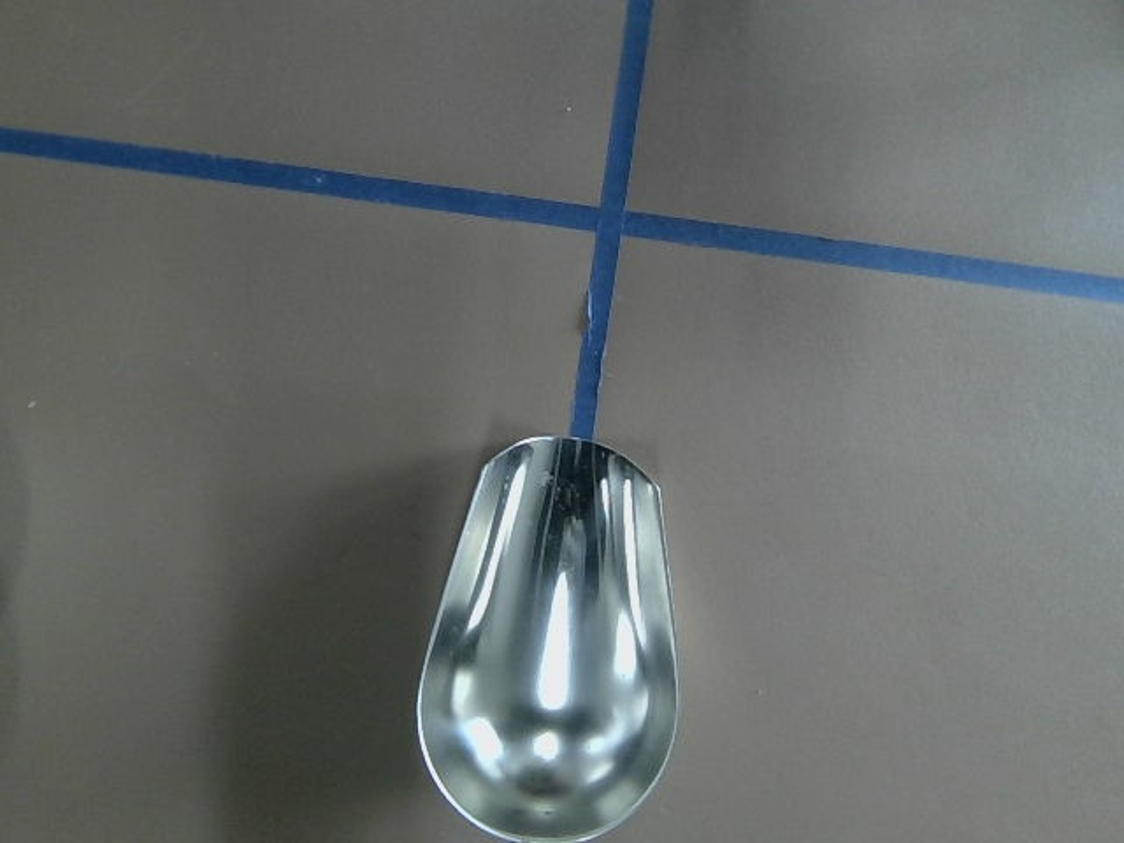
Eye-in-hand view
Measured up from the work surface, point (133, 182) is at 0.000m.
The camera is 0.335m above the work surface.
